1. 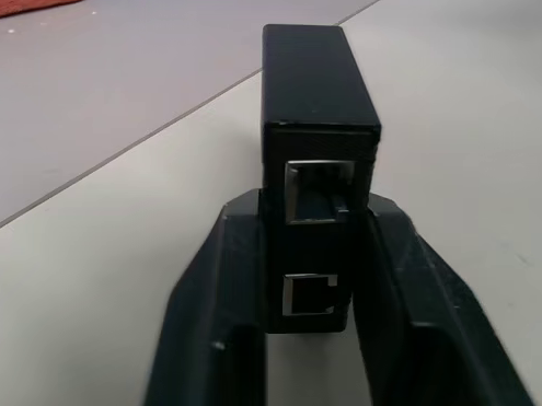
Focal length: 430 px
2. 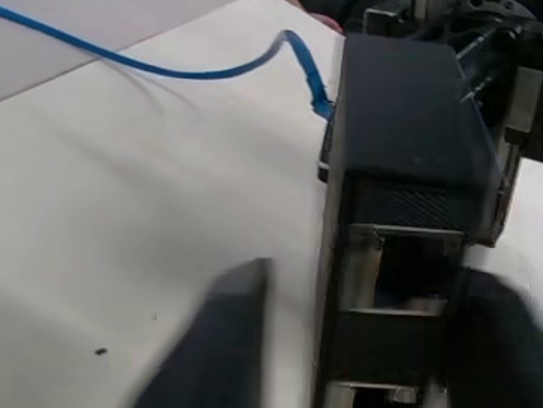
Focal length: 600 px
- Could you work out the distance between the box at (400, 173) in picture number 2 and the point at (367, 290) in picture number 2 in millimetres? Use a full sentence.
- The estimated distance from the point at (367, 290) in picture number 2 to the box at (400, 173) in picture number 2 is 18mm.
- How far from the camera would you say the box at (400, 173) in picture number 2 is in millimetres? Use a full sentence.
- In camera coordinates, the box at (400, 173) in picture number 2 has a depth of 75mm.
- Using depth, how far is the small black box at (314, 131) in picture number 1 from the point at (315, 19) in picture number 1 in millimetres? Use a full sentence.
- The 3D distance between the small black box at (314, 131) in picture number 1 and the point at (315, 19) in picture number 1 comes to 189mm.
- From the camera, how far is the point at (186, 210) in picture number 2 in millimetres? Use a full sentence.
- The point at (186, 210) in picture number 2 appears at a camera distance of 310mm.
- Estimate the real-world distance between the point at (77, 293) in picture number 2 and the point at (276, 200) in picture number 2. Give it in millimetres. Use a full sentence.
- The 3D distance between the point at (77, 293) in picture number 2 and the point at (276, 200) in picture number 2 comes to 148mm.
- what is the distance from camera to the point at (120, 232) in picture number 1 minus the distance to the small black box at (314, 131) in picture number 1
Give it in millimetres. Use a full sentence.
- Along the depth axis, the point at (120, 232) in picture number 1 lies beyond the small black box at (314, 131) in picture number 1 by 60mm.
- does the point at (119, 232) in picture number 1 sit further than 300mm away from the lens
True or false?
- false
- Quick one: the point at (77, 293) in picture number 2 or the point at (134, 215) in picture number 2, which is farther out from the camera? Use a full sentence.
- Of the point at (134, 215) in picture number 2 and the point at (77, 293) in picture number 2, the one sitting further away is the point at (134, 215) in picture number 2.
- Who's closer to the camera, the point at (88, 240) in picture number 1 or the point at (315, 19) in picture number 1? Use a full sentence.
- Comparing the point at (88, 240) in picture number 1 with the point at (315, 19) in picture number 1, the nearer to the camera is the point at (88, 240) in picture number 1.
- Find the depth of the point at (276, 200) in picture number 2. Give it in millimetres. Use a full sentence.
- The estimated depth of the point at (276, 200) in picture number 2 from the camera is 356mm.
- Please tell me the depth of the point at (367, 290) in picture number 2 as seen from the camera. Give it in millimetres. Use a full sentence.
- The camera's distance to the point at (367, 290) in picture number 2 comes out to 83mm.
